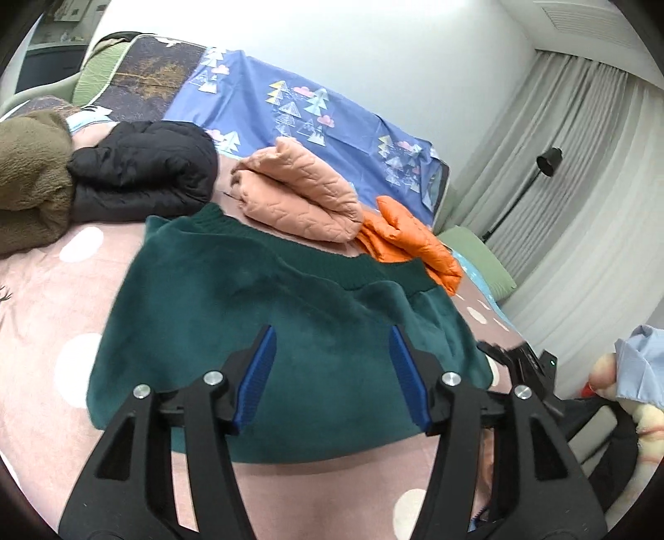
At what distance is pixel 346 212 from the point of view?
444 mm

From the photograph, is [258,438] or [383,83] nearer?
[258,438]

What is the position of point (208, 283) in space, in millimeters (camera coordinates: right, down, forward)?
(-104, 15, 195)

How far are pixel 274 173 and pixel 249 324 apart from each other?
0.286 m

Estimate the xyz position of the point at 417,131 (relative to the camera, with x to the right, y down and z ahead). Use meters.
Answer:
(0.525, -0.822, 1.357)

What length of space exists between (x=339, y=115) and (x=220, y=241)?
112.2 centimetres

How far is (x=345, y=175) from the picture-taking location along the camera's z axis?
1.165 meters

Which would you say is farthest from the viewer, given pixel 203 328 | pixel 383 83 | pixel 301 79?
pixel 383 83

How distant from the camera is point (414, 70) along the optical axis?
111.9 centimetres

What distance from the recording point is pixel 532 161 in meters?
1.073

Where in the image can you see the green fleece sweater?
(265, 324)

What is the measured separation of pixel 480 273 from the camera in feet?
3.716

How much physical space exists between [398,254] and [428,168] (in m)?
1.061

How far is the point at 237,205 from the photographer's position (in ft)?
1.487

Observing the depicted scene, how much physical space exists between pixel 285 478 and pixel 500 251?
58.79 inches

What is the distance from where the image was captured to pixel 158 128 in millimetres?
284

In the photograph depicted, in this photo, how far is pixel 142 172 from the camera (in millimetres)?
252

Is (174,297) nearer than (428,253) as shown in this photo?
Yes
